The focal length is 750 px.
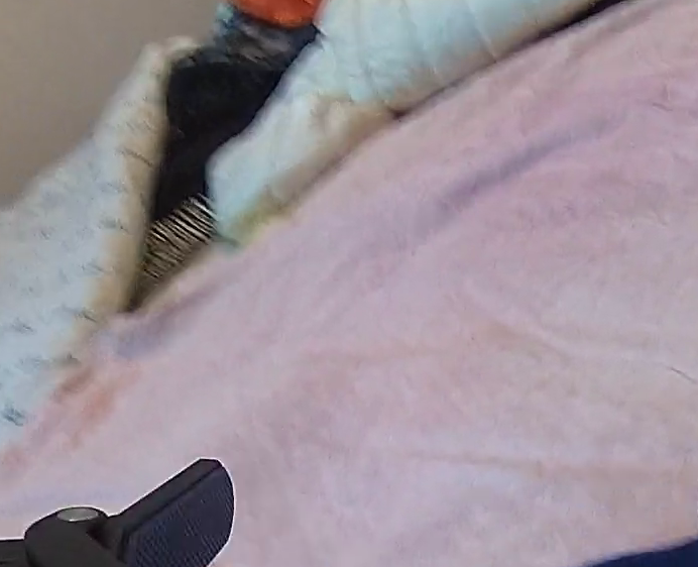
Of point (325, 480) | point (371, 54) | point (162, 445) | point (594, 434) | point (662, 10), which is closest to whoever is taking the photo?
point (594, 434)

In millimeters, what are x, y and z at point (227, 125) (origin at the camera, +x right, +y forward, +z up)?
(-153, 914, 193)

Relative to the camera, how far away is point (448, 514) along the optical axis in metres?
0.280

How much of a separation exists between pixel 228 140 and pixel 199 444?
57.1 centimetres

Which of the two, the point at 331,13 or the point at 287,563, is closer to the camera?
the point at 287,563

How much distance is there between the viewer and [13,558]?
0.300ft

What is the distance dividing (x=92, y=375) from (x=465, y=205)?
1.033ft

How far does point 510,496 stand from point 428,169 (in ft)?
1.155

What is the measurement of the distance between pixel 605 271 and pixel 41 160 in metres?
1.881

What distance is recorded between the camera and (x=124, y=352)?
0.580 meters

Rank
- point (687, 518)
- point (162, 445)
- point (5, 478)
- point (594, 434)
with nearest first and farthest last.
point (687, 518) → point (594, 434) → point (162, 445) → point (5, 478)

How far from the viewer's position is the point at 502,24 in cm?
68.6

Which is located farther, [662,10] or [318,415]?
[662,10]

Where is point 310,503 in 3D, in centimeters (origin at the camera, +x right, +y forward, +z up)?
(-1.9, 32.1, -9.6)

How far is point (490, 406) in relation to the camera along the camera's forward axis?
0.318 meters

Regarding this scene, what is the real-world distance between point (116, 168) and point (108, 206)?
0.068 metres

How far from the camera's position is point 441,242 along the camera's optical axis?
0.455 metres

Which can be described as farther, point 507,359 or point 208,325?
point 208,325

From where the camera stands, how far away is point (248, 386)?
42.2 cm

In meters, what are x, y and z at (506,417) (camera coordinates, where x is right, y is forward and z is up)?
(0.065, 0.308, -0.056)

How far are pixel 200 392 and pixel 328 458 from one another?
0.151 m

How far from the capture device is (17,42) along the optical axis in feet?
6.111

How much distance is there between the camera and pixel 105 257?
0.748 metres
